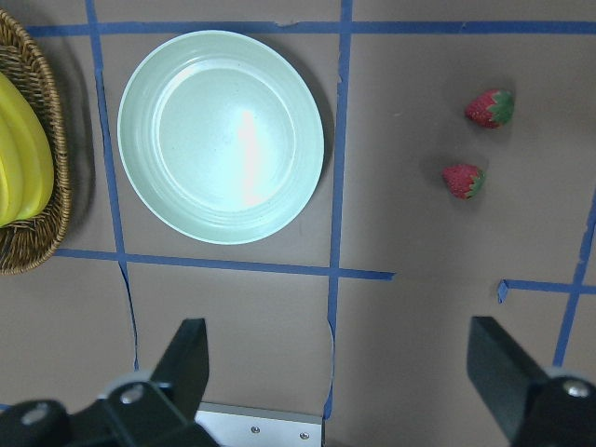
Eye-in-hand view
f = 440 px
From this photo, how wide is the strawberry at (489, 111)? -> 0.038 metres
